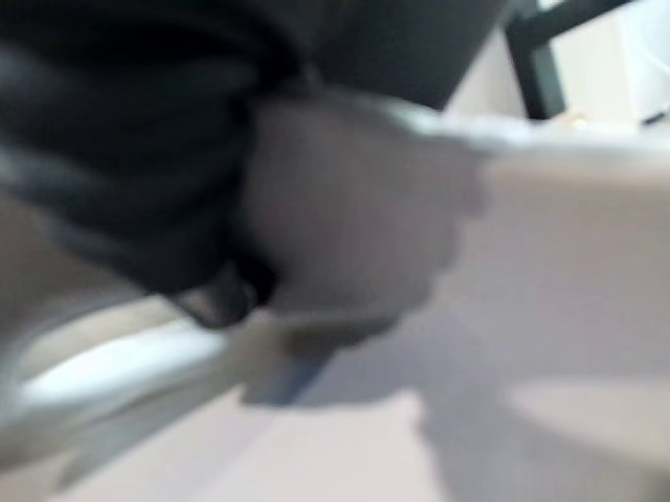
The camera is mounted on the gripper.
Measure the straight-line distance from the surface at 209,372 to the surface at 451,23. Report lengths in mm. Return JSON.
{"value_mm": 116}
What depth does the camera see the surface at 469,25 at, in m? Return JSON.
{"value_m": 0.07}
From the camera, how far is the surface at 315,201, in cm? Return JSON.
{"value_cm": 8}
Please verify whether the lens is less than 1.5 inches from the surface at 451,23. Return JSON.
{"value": false}
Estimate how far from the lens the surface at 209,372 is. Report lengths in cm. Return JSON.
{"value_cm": 11}
